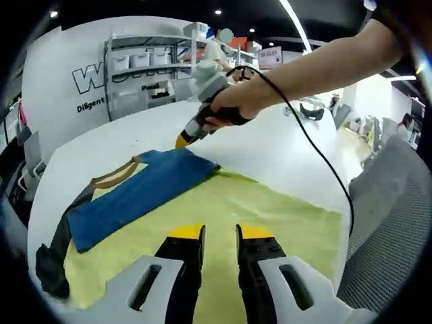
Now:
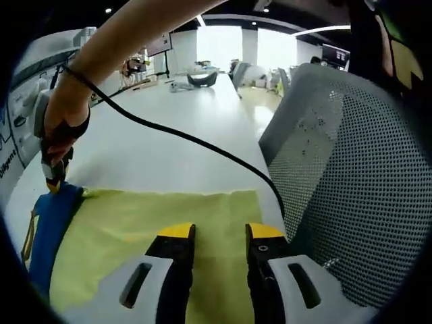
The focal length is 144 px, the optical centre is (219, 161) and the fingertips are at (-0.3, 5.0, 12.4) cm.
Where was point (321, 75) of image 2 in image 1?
[404, 152]
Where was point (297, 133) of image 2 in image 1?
[372, 192]
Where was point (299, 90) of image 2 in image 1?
[385, 155]
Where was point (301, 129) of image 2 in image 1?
[377, 188]
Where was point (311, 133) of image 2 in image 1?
[381, 194]
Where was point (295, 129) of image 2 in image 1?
[372, 188]
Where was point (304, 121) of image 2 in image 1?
[380, 182]
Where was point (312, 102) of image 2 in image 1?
[391, 171]
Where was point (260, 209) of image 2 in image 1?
[340, 229]
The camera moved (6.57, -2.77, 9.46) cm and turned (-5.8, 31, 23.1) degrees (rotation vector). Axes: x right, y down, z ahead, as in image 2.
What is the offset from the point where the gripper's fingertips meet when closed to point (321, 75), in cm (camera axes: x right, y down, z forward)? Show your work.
Match in image 1: (404, 152)
Lens distortion: too large to triangulate
Depth by eye ≈ 13.9 cm
Right of the camera ≈ 14.8 cm
Down from the camera ≈ -12.5 cm
Offset = (right, down, depth) − fingertips = (14.8, -12.5, 13.9) − (-0.3, 5.0, 12.4) = (15.1, -17.5, 1.5) cm
Between the fingers? no
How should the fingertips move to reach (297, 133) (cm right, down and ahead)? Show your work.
Match in image 1: (372, 192)
Lens distortion: too large to triangulate
Depth by eye ≈ 19.4 cm
Right of the camera ≈ 11.9 cm
Down from the camera ≈ -4.2 cm
Offset = (right, down, depth) − fingertips = (11.9, -4.2, 19.4) − (-0.3, 5.0, 12.4) = (12.2, -9.2, 7.0) cm
Between the fingers? no
